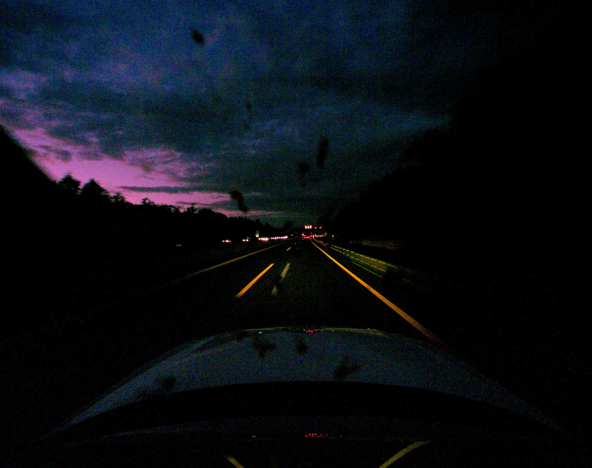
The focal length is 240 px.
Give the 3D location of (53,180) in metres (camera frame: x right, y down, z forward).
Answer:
(-10.86, -2.37, 10.96)

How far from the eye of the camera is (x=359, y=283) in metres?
7.46

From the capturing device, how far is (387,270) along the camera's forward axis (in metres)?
8.46

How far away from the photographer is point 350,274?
906cm

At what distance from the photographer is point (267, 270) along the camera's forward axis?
10.6m

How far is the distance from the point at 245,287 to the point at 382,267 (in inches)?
205

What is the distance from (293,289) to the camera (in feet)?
22.2

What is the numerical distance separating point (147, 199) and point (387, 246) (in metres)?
73.7

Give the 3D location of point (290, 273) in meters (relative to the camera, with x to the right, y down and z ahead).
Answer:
(-0.22, 1.57, 9.55)

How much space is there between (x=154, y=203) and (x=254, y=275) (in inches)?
3303

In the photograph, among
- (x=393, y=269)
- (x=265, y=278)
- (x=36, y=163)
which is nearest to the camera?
(x=393, y=269)

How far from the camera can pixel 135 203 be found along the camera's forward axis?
73.9 metres

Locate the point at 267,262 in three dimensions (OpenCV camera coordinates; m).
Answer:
(-1.58, 1.60, 13.50)

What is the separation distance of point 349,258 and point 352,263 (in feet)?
8.36

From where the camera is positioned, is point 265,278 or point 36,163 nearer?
point 265,278

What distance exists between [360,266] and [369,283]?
13.0 ft

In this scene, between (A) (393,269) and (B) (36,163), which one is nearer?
(A) (393,269)

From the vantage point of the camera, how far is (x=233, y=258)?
1629cm

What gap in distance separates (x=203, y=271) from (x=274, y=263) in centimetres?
398

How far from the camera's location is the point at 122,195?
183 feet

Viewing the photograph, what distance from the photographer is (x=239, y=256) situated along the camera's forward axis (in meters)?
18.0

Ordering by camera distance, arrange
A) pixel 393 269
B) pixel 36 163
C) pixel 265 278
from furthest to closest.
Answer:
1. pixel 36 163
2. pixel 265 278
3. pixel 393 269
